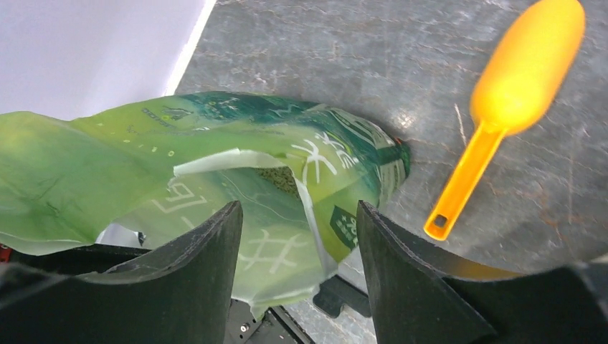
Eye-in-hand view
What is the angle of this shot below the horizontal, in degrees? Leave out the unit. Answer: 61
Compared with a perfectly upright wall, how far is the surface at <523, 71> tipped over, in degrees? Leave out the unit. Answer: 77
